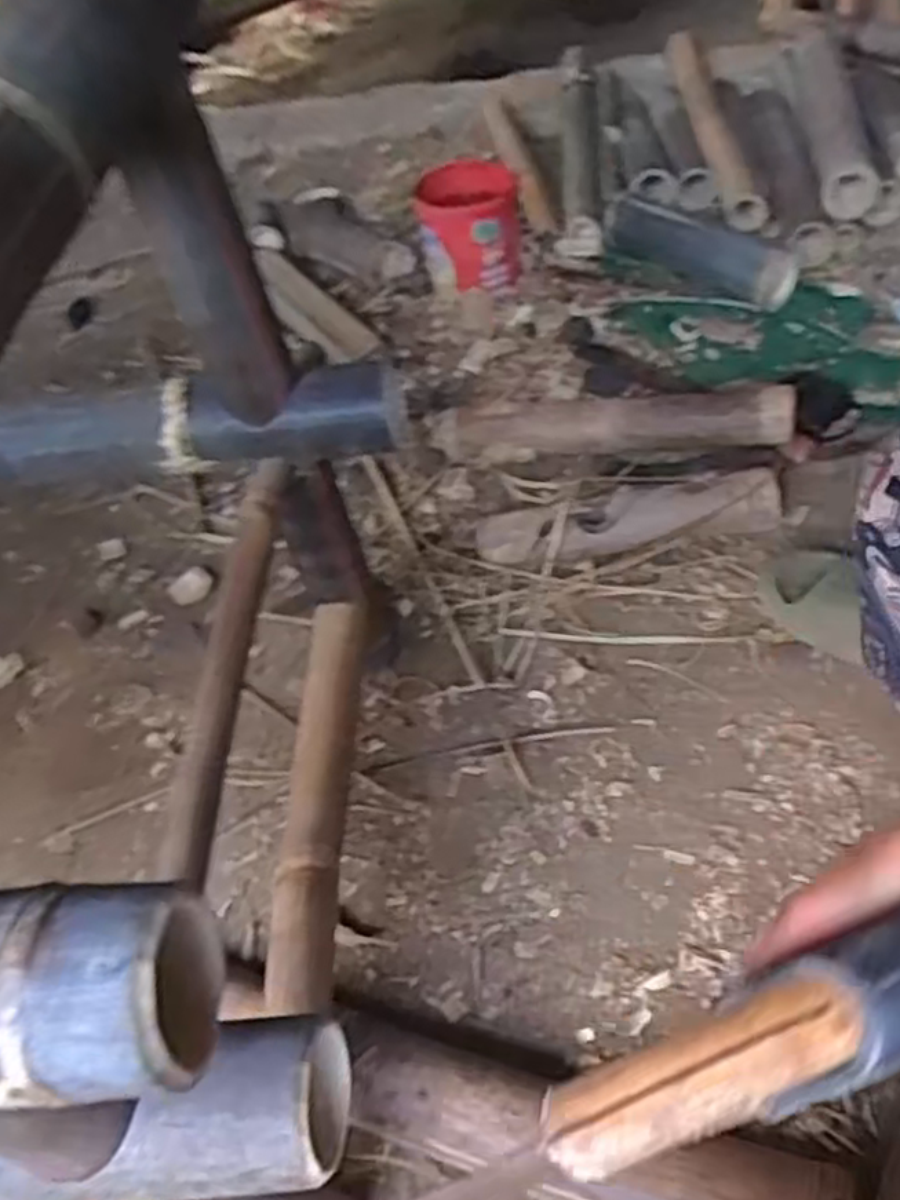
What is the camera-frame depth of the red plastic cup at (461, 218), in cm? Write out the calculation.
Edges: (467, 158), (467, 294)
Real size across the view ≈ 18.5 cm
Apparent size = 294 − 158 = 136 px
Focal length ≈ 1000 px
Distance = focal length × real size ÷ apparent size = 1000 × 18.5 ÷ 136 = 136.0 cm
